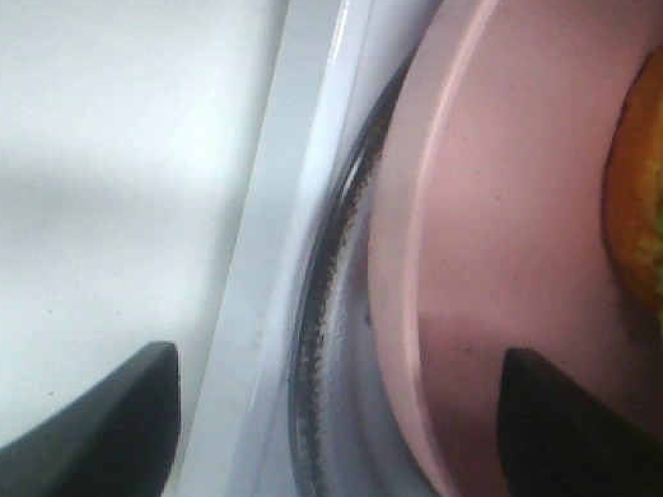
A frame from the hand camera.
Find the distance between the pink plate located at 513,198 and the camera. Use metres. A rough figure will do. It's about 0.17 m away.
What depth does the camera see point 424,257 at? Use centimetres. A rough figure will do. I'd estimate 16 cm.
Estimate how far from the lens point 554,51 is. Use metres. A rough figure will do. It's about 0.17 m away.
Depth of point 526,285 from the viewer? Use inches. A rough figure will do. About 7 in.
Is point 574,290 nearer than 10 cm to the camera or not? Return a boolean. false
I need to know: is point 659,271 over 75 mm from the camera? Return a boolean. true
